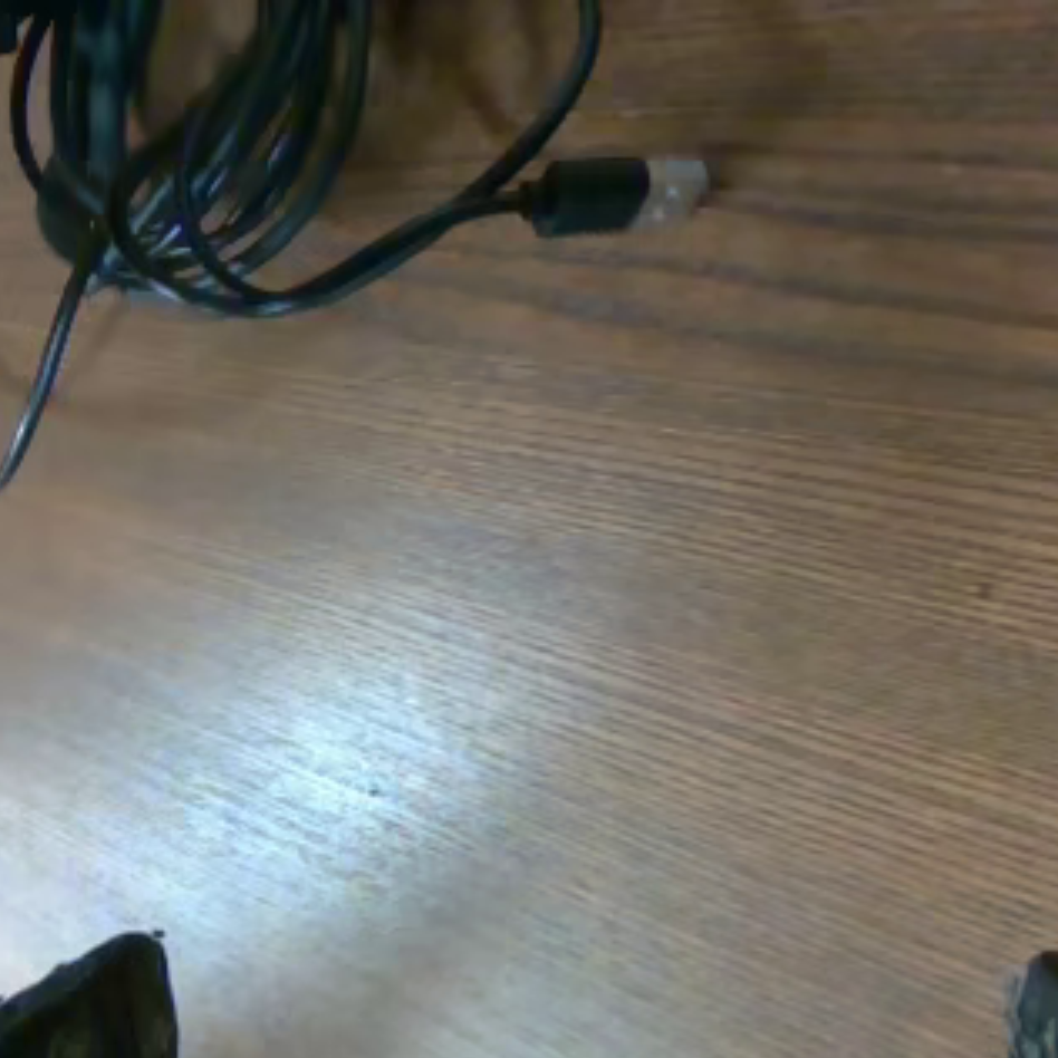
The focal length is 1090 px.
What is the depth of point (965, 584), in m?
0.174
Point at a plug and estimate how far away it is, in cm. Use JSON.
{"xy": [594, 195], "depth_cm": 18.1}
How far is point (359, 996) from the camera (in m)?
0.274
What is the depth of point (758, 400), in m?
0.190
